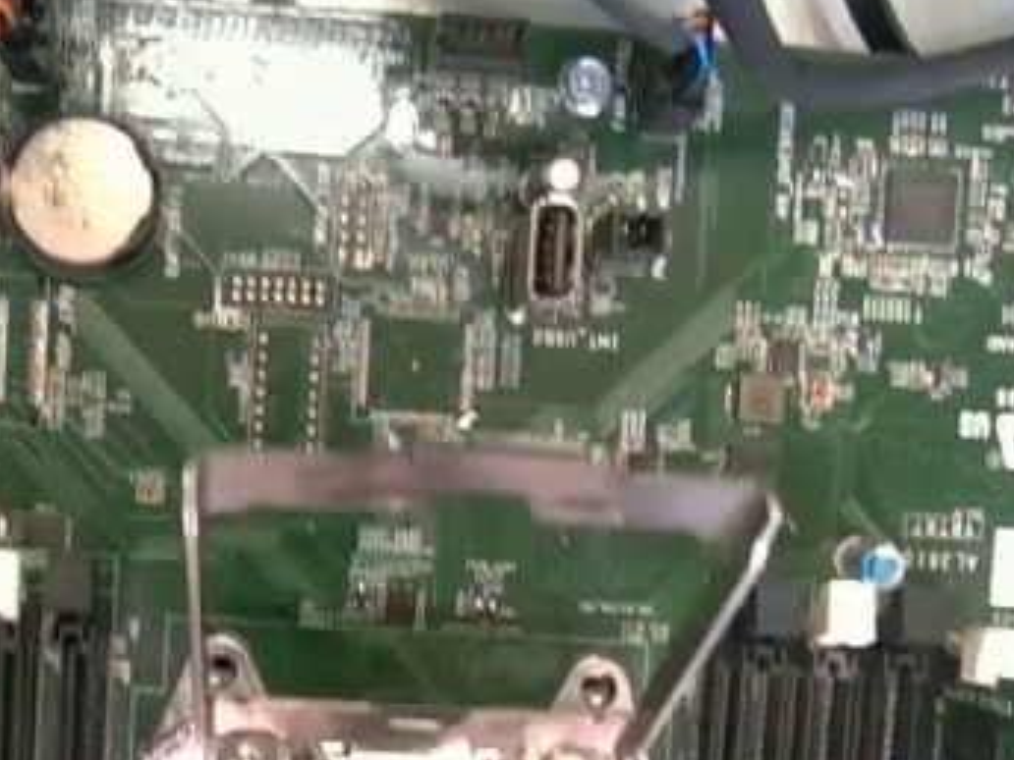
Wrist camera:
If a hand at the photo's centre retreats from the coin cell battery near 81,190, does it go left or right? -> Right
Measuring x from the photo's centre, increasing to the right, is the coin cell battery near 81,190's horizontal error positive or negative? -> Negative
